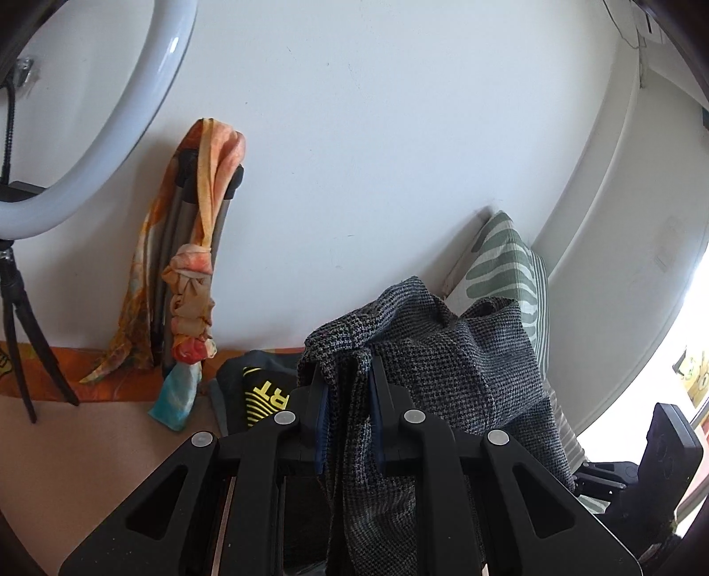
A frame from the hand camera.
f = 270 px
Input: Tell me the distance from the camera to the spot at 241,453. In cm, please.
Output: 6.6
Input: What's the depth of the spot at 477,481 in this frame? In cm, please.
Output: 6.0
Input: Find the depth of the spot at 304,151. In cm, please.
Output: 26.7
